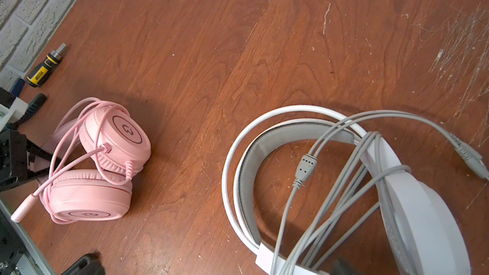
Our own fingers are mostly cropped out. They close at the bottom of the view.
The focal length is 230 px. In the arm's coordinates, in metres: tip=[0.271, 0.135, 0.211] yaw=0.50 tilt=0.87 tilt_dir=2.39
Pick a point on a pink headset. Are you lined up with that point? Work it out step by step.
Pink headset: at (108, 138)
Going straight down, the gripper lands at: (266, 246)
Offset right in the picture: about -0.186 m
Offset up in the picture: about 0.118 m
Picture right, in the arm's axes = (cos(yaw), sin(yaw)) = (cos(0.50), sin(0.50)) = (0.878, 0.479)
Picture up, in the arm's axes = (-sin(yaw), cos(yaw)) = (-0.479, 0.878)
Move = offset right * picture right + offset up * picture up = -0.186 * (0.878, 0.479) + 0.118 * (-0.479, 0.878) = (-0.220, 0.015) m
Target = tip + move = (0.271, 0.135) + (-0.220, 0.015) = (0.051, 0.150) m
Length of the move = sqrt((-0.220)^2 + 0.015^2) = 0.221 m
Lined up (within 0.02 m)? 0.221 >= 0.02, so no
